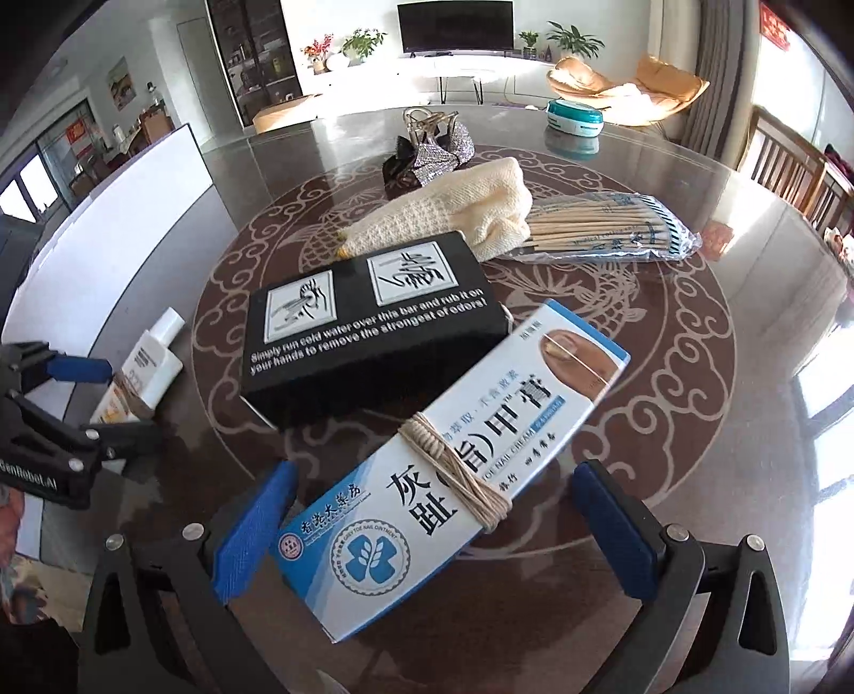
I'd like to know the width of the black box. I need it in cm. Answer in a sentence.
The black box is roughly 5.9 cm across.
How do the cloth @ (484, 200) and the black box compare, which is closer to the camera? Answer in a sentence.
Comparing how far the cloth @ (484, 200) and the black box are from the camera, the nearer is the black box.
